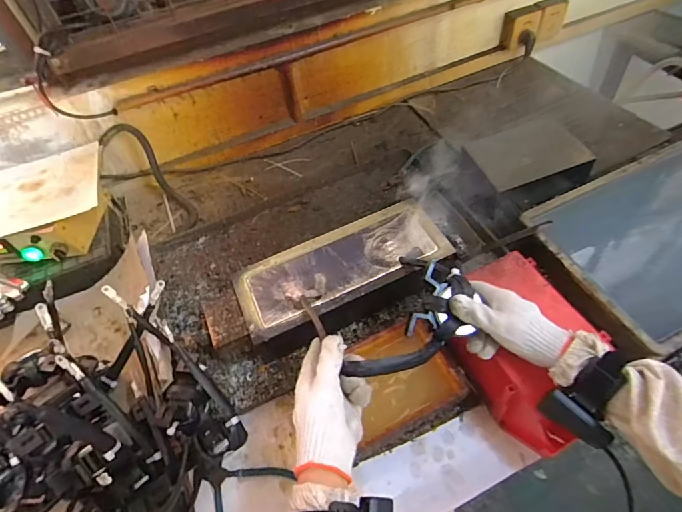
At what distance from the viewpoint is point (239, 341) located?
0.666 meters

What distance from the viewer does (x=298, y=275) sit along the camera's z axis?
0.683 metres

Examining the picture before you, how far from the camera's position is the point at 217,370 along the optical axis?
0.693 metres

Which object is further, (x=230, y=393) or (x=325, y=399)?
(x=230, y=393)

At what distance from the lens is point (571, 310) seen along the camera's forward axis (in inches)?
21.95

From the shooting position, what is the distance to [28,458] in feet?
1.885

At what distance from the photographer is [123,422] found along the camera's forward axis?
572 mm

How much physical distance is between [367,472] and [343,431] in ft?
0.647

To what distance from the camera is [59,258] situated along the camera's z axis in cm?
80.0

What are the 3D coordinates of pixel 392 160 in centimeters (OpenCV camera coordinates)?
(11.8, -21.9, 94.2)

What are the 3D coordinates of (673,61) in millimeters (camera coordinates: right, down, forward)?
(987, -578, 1178)

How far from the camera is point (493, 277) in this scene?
59.5cm

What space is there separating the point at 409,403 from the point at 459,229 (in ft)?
0.994

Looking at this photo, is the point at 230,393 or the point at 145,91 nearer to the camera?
the point at 230,393

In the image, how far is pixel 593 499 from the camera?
4.024 feet

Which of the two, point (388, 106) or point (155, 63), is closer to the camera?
point (155, 63)

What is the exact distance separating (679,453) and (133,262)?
77.0cm

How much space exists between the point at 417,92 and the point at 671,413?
988 mm

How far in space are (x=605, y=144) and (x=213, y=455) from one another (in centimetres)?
107.5

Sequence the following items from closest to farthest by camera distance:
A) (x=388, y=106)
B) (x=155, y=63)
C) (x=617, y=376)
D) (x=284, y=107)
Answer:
(x=617, y=376)
(x=155, y=63)
(x=284, y=107)
(x=388, y=106)

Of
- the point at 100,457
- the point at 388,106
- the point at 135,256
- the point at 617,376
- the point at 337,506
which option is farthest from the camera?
the point at 388,106

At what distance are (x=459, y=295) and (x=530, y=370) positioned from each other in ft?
0.390

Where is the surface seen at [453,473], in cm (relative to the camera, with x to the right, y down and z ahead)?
(15.0, 28.7, 55.8)
